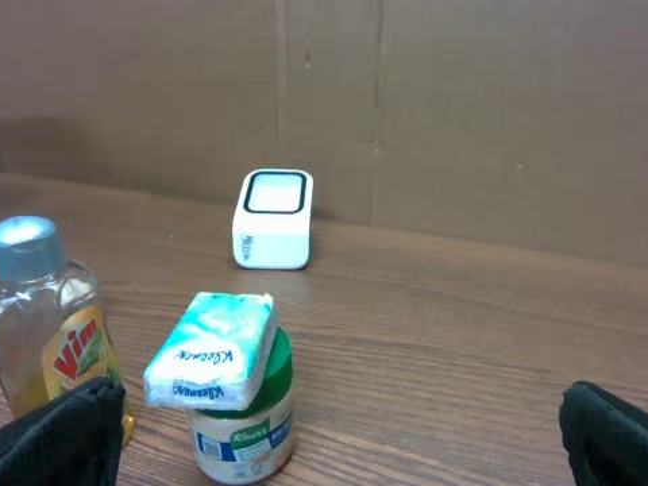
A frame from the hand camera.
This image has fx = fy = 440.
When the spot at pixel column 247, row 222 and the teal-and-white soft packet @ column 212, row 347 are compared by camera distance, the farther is the spot at pixel column 247, row 222.
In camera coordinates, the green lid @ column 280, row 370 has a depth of ten inches.
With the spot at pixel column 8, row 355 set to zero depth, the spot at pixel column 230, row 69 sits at sixteen inches.
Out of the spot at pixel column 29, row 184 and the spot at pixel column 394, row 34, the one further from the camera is the spot at pixel column 29, row 184.
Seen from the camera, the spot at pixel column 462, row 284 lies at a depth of twenty inches.
